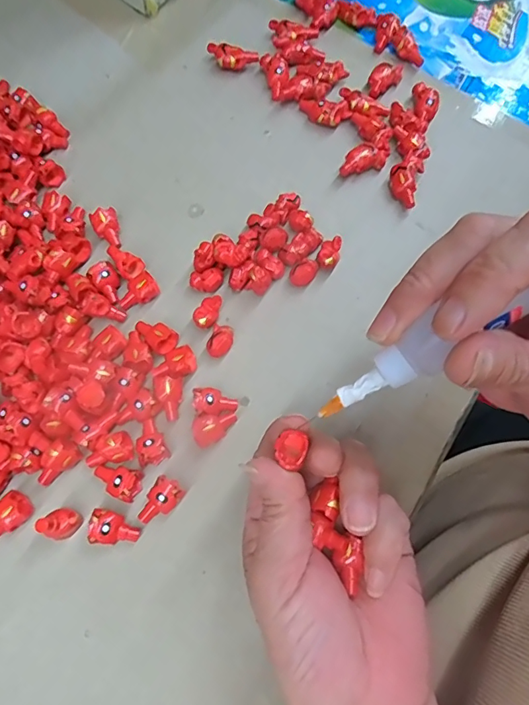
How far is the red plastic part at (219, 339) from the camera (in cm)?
28.3
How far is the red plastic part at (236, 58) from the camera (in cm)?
35.5
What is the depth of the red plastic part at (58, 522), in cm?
23.7
